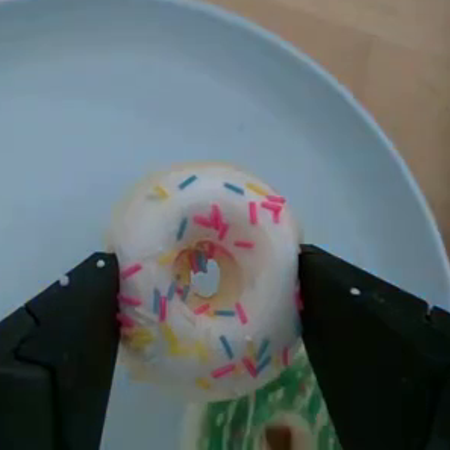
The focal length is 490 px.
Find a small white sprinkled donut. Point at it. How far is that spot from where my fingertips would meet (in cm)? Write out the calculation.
Where the fingertips would meet: at (210, 266), depth ≈ 10.9 cm
Small white sprinkled donut: at (205, 235), depth ≈ 9.4 cm
Ahead = object depth - fingertip depth = 9.4 - 10.9 = -1.5 cm
Right of the fingertips ≈ -0.2 cm
Down from the fingertips ≈ -0.8 cm
Distance = sqrt(ahead^2 + right^2 + down^2) = sqrt((-1.5)^2 + (-0.2)^2 + (-0.8)^2) = 1.7 cm
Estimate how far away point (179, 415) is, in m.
0.121
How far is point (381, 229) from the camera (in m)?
0.130
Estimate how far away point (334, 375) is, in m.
0.086
